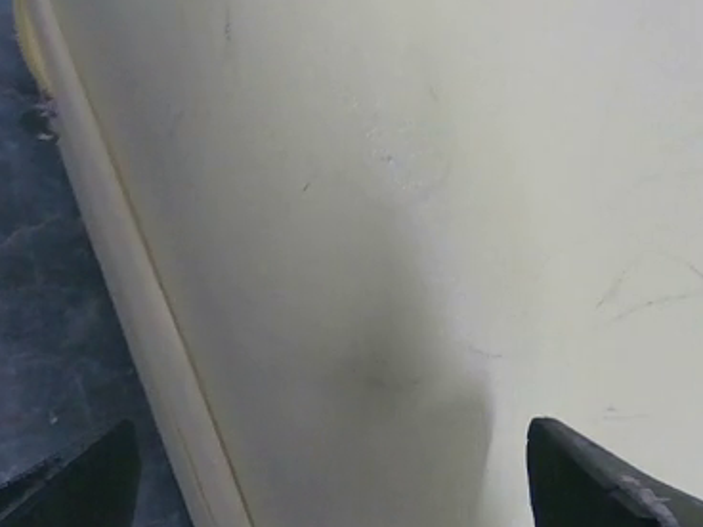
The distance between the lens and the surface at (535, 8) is 7.4 in.
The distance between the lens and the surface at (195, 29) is 6.1 in.
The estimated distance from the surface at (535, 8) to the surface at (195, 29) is 3.3 in.
